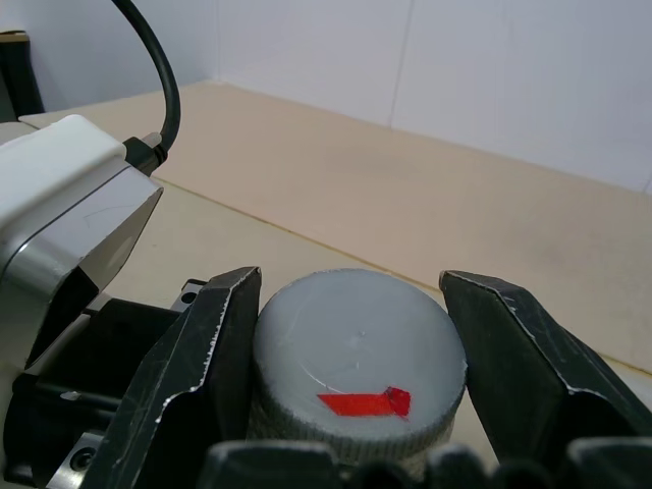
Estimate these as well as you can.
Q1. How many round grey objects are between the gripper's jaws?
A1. There is one round grey object between the jaws.

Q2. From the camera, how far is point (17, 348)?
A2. 92 mm

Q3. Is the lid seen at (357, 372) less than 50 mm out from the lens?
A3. No

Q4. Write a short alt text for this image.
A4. Close-up of black gripper jaws on either side of a grey cap marked with a piece of red tape.

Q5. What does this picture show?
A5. A black robot gripper is closed around a round grey object with a ridged edge, above a pale tabletop beside a white wall.

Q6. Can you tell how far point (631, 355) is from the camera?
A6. 284 mm

